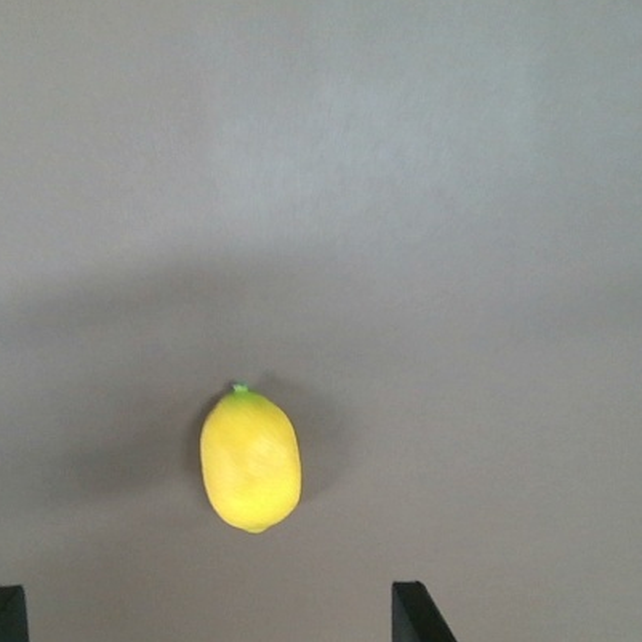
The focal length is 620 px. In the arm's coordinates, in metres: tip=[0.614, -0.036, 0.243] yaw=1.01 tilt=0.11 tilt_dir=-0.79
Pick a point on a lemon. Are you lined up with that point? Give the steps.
Lemon: pixel (250, 442)
Spot straight below the gripper: (240, 374)
Gap right in the image ≈ 0.006 m
Gap up in the image ≈ -0.029 m
Image right, in the arm's axes = (cos(yaw), sin(yaw)) = (cos(1.01), sin(1.01)) = (0.532, 0.847)
Image up, in the arm's axes = (-sin(yaw), cos(yaw)) = (-0.847, 0.532)
Move = gap right * image right + gap up * image up = 0.006 * (0.532, 0.847) + (-0.029) * (-0.847, 0.532) = (0.028, -0.010) m
New position = tip + move = (0.614, -0.036) + (0.028, -0.010) = (0.642, -0.046) m
Length of the move = sqrt(0.028^2 + (-0.010)^2) = 0.030 m
Lined up (within 0.02 m)? 0.030 >= 0.02, so no
